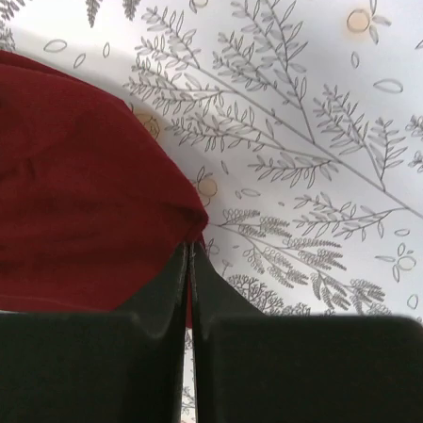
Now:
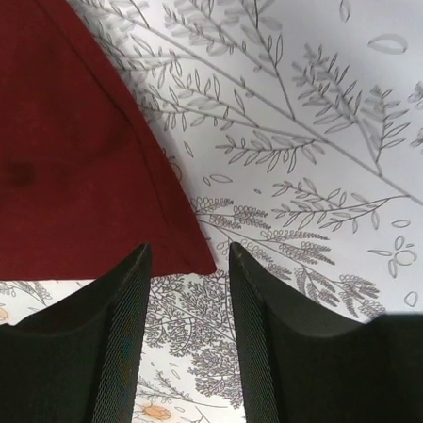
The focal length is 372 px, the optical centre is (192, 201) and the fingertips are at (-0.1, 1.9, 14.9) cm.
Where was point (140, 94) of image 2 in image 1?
[187, 120]
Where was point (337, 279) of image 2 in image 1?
[348, 283]
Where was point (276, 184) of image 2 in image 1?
[297, 197]
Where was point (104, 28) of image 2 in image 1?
[162, 67]
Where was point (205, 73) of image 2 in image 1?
[243, 104]
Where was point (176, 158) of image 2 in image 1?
[213, 175]
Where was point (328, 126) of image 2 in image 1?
[341, 149]
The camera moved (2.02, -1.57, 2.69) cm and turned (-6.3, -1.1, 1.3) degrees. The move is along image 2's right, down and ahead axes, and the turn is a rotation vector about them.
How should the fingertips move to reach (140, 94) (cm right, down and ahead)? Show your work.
In image 1: (187, 120)
Lens distortion: small
Without the rotation = (187, 120) rotated by (6.3, 1.1, -1.3) degrees = (192, 76)
Disparity in x = 192 - 140 = 52 px
Pixels from centre = 192 - 192 = 0 px
Depth = (focal length · move right - pixels from centre · move ahead) / disparity = (372 · 2.02 - 0 · 2.69) / 52 = (751.44 - 0) / 52 = 751.44 / 52 = 14.5 cm
Right of the camera = (x - centre x) · depth / focal length = (140 - 192) · 14.5 / 372 = -2.0 cm
Down from the camera = (y - centre y) · depth / focal length = (94 - 201) · 14.5 / 372 = -4.2 cm
From the fingertips = (right, down, depth) - fingertips = (-2.0, -4.2, 14.5) - (-0.1, 1.9, 14.9) = (-1.9, -6.1, -0.4) cm
Between the fingers? no
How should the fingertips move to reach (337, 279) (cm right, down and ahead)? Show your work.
In image 1: (348, 283)
Lens distortion: small
Without the rotation = (348, 283) rotated by (6.3, 1.1, -1.3) degrees = (355, 238)
Disparity in y = 238 - 279 = -41 px
Pixels from centre = 238 - 201 = 37 px
Depth = (focal length · move down - pixels from centre · move ahead) / disparity = (372 · (-1.57) - 37 · 2.69) / (-41) = (-584.04 - 99.53) / (-41) = -683.57 / (-41) = 16.7 cm
Right of the camera = (x - centre x) · depth / focal length = (337 - 192) · 16.7 / 372 = 6.5 cm
Down from the camera = (y - centre y) · depth / focal length = (279 - 201) · 16.7 / 372 = 3.5 cm
From the fingertips = (right, down, depth) - fingertips = (6.5, 3.5, 16.7) - (-0.1, 1.9, 14.9) = (6.6, 1.6, 1.8) cm
Between the fingers? no
